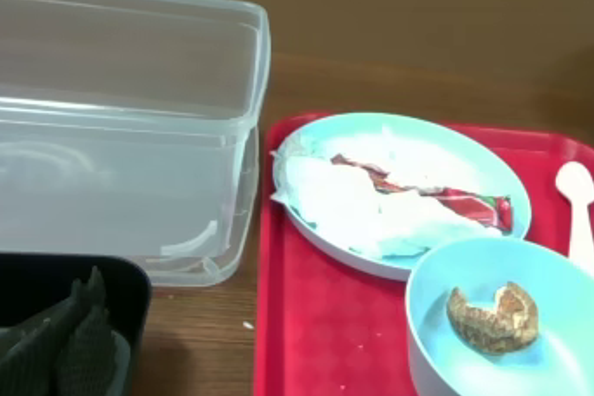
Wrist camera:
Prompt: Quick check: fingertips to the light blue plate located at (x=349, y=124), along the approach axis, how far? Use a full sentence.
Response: Moving straight along its axis, the tool tip reaches the level of the light blue plate located at (x=349, y=124) after 35.2 cm.

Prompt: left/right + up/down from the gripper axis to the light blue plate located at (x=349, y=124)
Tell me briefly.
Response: You'd move 2.8 cm left and 13.5 cm down.

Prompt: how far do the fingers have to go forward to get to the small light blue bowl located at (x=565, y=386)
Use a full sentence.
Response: The along-axis distance from the fingertips to the small light blue bowl located at (x=565, y=386) works out to 13.4 cm.

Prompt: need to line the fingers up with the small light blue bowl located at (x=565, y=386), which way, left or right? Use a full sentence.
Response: The lateral correction needed for the small light blue bowl located at (x=565, y=386) is to the right.

